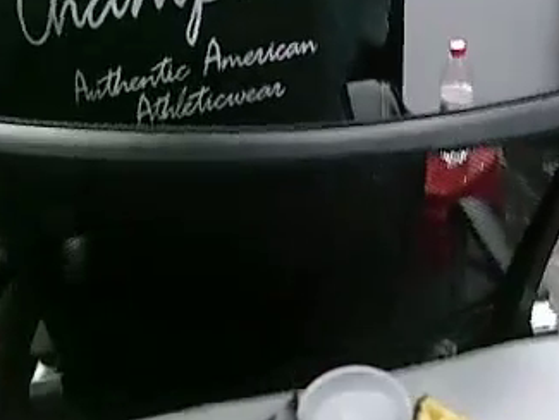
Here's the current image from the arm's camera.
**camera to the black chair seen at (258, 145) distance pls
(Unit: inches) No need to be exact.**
18

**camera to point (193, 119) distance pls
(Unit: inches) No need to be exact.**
35

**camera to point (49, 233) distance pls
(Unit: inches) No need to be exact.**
23

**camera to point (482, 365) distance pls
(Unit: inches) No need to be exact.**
21

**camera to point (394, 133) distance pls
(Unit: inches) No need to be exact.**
18

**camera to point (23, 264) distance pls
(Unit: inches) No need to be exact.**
23

